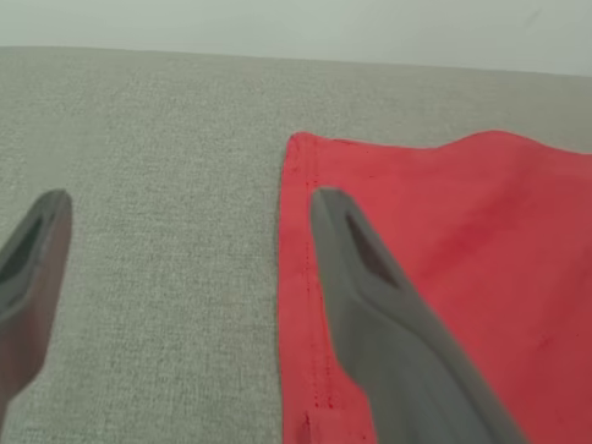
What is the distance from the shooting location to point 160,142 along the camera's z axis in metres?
0.34

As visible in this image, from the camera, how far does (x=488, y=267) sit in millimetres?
280

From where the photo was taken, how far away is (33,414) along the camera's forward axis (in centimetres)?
20.0

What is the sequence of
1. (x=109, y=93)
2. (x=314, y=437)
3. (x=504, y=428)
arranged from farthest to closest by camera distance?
1. (x=109, y=93)
2. (x=314, y=437)
3. (x=504, y=428)

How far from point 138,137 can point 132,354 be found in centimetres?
15.5

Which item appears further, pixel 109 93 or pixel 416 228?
pixel 109 93

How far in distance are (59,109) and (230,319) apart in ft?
0.67

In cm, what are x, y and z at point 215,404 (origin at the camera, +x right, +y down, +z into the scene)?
(-2.9, 6.6, 21.6)

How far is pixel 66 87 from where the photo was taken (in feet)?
1.28

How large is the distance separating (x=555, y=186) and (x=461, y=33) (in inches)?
15.28

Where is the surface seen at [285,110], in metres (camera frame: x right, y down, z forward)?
(-0.007, -0.072, 0.384)

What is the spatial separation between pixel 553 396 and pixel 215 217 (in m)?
0.16

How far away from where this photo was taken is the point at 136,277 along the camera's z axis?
25.3cm

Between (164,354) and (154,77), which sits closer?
(164,354)

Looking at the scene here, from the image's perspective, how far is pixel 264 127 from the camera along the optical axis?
0.36 meters

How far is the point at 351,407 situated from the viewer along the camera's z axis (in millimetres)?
209

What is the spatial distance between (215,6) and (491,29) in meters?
0.29

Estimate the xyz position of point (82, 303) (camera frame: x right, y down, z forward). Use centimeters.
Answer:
(-8.8, 3.5, 23.8)

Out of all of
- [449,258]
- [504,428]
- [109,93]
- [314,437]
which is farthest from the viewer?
[109,93]

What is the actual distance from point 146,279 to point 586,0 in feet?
1.95

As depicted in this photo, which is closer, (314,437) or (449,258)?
(314,437)

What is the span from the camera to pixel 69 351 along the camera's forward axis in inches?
8.67

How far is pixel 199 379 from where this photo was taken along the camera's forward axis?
22.2cm
